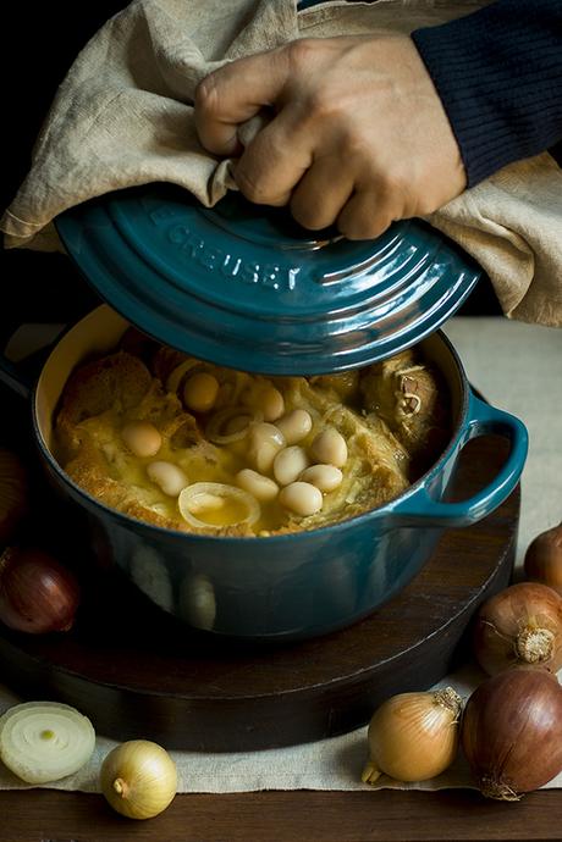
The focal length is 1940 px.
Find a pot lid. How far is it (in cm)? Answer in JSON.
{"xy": [262, 280], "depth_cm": 97.8}
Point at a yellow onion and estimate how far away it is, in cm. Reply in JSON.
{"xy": [413, 736], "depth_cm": 100.6}
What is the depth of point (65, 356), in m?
1.096
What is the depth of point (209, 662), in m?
1.044
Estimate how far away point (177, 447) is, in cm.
106.0
